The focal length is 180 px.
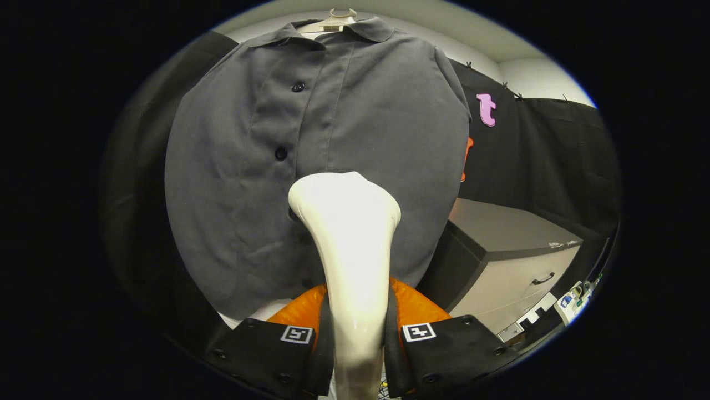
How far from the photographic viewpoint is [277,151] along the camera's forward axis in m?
0.192

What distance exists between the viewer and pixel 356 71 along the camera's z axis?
0.585ft

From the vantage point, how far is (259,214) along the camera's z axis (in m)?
0.203

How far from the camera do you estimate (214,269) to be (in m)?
0.204

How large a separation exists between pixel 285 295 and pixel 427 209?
0.241m

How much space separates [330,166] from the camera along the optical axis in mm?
200

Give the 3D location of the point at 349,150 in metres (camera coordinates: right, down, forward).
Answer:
(-0.012, -0.075, 0.198)

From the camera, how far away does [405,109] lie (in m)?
0.196

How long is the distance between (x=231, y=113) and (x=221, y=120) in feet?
0.066

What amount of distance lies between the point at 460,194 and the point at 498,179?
37.7 centimetres

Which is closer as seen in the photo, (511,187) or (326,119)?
(326,119)

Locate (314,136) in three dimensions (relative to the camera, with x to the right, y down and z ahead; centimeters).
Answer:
(-5.3, -9.3, 19.1)

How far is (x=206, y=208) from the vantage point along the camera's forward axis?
0.193 m

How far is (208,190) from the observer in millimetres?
190

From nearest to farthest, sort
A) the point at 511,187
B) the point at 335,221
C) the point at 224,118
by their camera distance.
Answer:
the point at 335,221
the point at 224,118
the point at 511,187

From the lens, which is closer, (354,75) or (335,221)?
(335,221)

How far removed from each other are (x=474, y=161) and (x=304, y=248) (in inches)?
46.51
